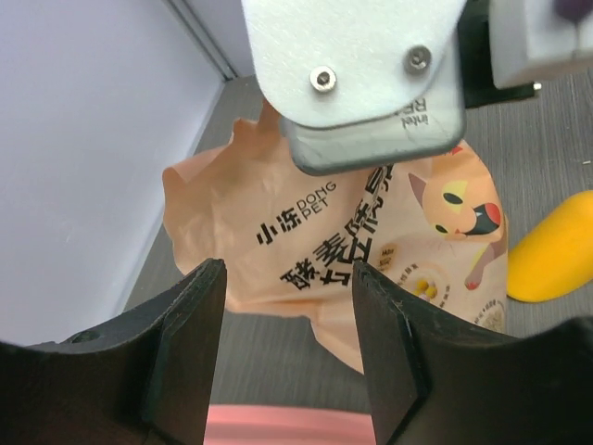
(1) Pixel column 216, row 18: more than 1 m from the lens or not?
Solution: no
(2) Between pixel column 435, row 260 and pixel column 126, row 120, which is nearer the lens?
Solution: pixel column 435, row 260
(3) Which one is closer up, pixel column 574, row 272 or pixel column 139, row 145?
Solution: pixel column 574, row 272
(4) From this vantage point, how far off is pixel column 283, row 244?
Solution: 0.24 m
